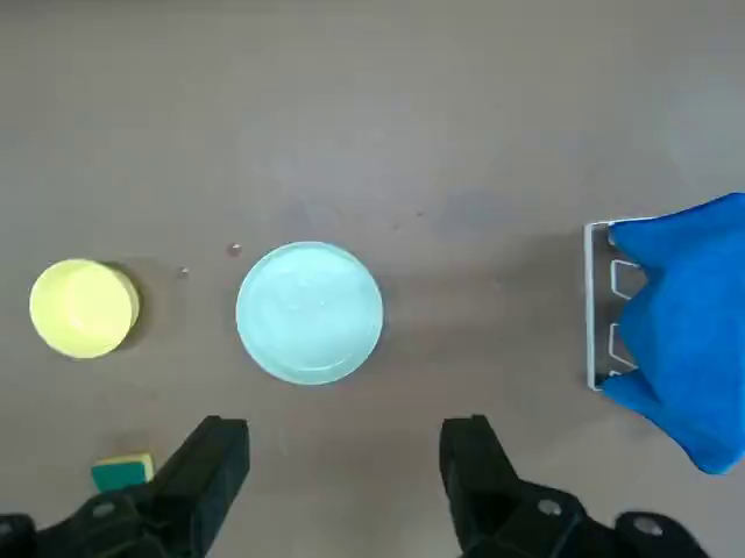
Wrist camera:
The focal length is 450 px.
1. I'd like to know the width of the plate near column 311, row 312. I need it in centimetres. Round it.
Approximately 18 centimetres
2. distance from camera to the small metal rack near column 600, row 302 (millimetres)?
Approximately 594 millimetres
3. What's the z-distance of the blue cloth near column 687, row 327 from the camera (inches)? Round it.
Approximately 17 inches
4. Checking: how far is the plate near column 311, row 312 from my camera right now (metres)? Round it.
Approximately 0.58 metres
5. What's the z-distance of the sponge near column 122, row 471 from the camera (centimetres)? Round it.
Approximately 58 centimetres
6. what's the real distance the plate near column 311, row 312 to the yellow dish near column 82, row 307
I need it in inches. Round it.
Approximately 12 inches
